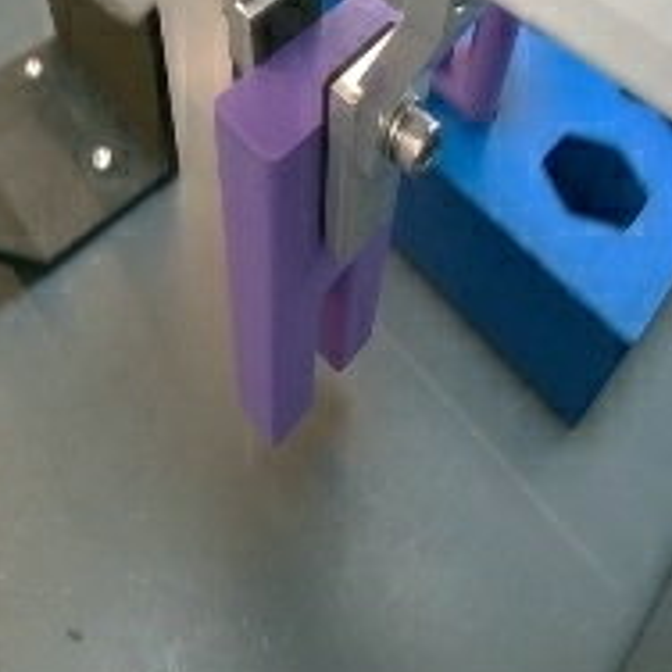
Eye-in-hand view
the surface at (x=666, y=344) distance from the surface at (x=630, y=219): 55 mm
viewer distance to the surface at (x=159, y=109): 256 mm
range the surface at (x=159, y=109) to the surface at (x=176, y=273): 60 mm
depth of the surface at (x=666, y=344): 269 mm
the surface at (x=176, y=273)-the surface at (x=266, y=487) closer to camera: The surface at (x=266, y=487)
